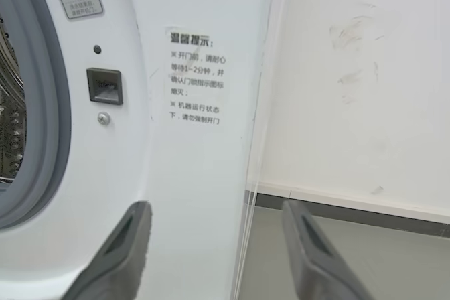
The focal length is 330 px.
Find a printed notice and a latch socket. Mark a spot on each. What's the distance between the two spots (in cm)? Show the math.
Printed notice: at (197, 79), depth ~ 17.7 cm
Latch socket: at (104, 86), depth ~ 21.3 cm
Offset across the image ~ 6.2 cm
Depth offset = 21.3 - 17.7 = 3.6 cm
Total distance = sqrt(offset across the image**2 + depth offset**2) = sqrt(6.2**2 + 3.6**2) = 7.2 cm
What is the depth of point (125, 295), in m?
0.086
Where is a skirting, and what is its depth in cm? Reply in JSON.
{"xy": [387, 209], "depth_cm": 82.5}
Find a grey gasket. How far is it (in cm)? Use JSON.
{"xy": [49, 122], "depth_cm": 23.4}
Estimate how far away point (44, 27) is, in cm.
20.3
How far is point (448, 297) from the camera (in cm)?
68.0
